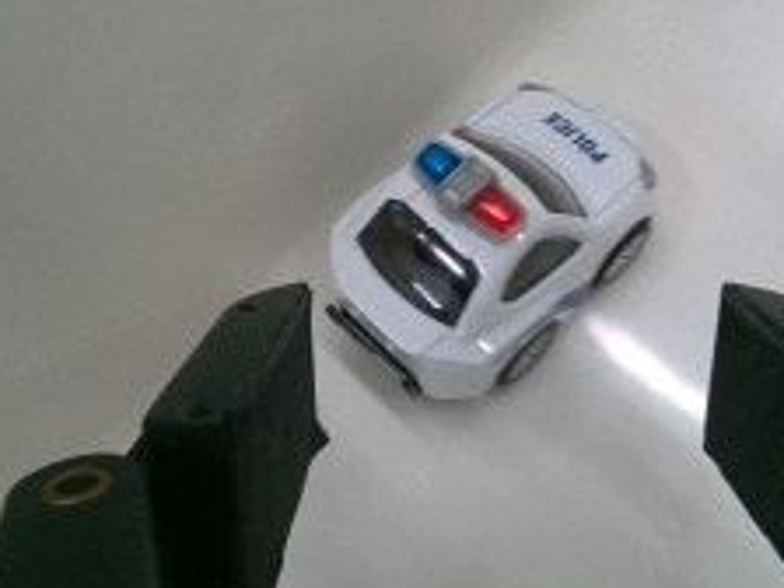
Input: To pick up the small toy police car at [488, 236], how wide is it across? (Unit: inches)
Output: Around 1.6 inches across.
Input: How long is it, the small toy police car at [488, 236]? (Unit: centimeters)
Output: Probably 6.3 centimeters.
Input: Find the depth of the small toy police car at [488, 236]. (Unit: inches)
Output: It's about 4.9 inches away.
